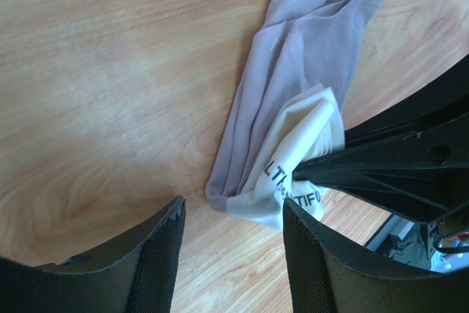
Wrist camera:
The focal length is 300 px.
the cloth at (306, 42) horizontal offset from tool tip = Right 4.4 centimetres.
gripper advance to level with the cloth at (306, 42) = 9.4 centimetres.
